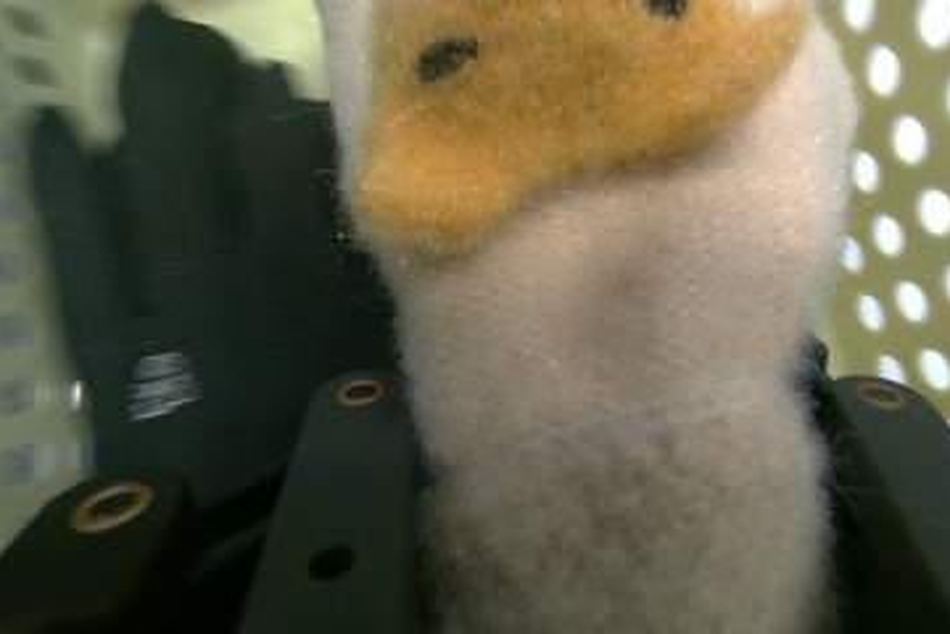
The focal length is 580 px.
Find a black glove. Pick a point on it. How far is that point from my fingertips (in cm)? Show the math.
Where the fingertips would meet: at (577, 292), depth: about 10.8 cm
Black glove: at (228, 310), depth: about 13.3 cm
Forward = object depth - fingertip depth = 13.3 - 10.8 = 2.5 cm
Right of the fingertips: about -8.0 cm
Down from the fingertips: about 0.3 cm
Straight-line distance = sqrt(forward^2 + right^2 + down^2) = sqrt(2.5^2 + (-8.0)^2 + 0.3^2) = 8.4 cm
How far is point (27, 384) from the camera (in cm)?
13.2
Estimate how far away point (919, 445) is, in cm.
6.6
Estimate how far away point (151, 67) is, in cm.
15.2
